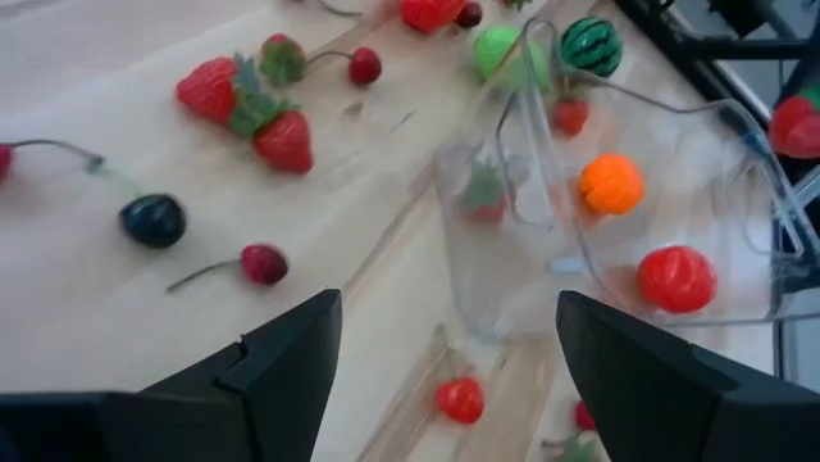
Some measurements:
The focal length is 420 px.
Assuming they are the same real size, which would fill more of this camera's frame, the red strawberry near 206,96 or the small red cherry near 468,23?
the red strawberry
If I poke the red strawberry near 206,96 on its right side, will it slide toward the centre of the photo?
no
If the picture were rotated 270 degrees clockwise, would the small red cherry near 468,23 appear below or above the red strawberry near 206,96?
above
